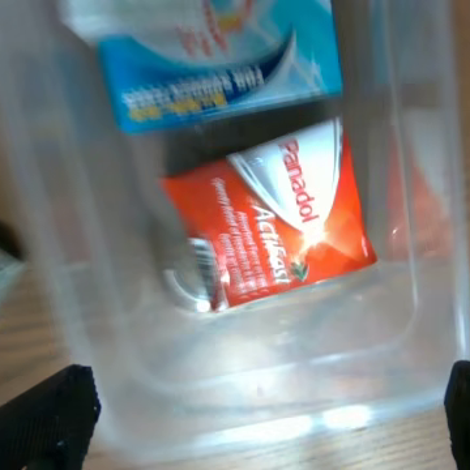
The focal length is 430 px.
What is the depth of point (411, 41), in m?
0.216
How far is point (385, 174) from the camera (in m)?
0.229
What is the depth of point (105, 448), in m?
0.253
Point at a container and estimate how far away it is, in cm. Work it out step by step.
Position in the image: (328, 358)
Edges: (29, 232), (462, 202)
Span in pixels = sqrt((462 - 29)^2 + (232 - 202)^2) = 434 px
Physical span ≈ 23.5 cm
Distance = focal length * physical span / span in pixels = 430 * 23.5 / 434 = 23.3 cm
